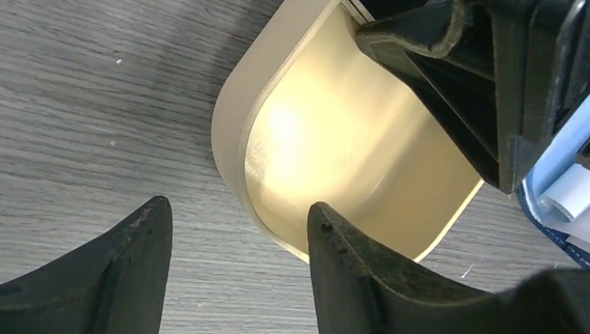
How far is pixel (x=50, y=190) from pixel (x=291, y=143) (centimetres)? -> 10 cm
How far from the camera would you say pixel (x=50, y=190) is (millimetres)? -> 155 mm
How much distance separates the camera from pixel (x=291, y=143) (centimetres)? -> 19 cm
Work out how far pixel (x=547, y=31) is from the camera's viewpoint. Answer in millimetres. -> 68 mm
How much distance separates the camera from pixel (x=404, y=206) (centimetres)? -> 21 cm
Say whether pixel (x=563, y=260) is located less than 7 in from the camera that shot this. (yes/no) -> no
